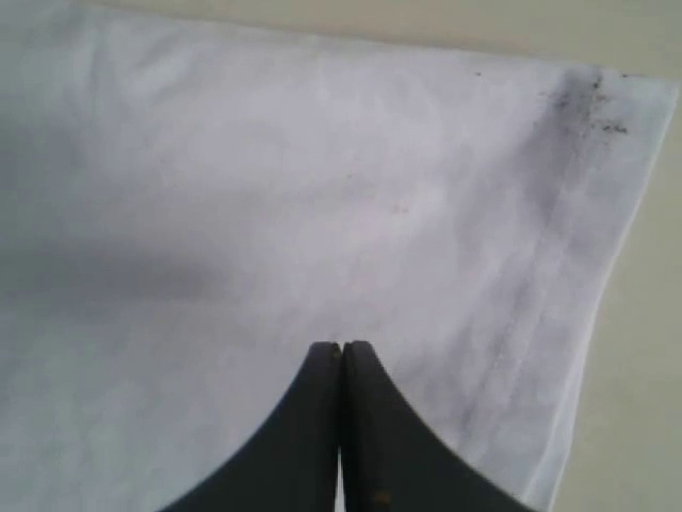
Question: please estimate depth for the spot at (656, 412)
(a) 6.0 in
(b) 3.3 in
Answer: a

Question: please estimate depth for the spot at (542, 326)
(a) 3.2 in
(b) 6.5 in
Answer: b

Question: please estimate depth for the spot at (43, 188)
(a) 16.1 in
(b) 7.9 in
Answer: b

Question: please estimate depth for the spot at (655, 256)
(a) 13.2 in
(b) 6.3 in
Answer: b

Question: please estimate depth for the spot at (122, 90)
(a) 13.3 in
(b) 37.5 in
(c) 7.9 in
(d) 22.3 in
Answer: c

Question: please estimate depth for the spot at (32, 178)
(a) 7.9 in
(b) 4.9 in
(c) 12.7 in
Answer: a

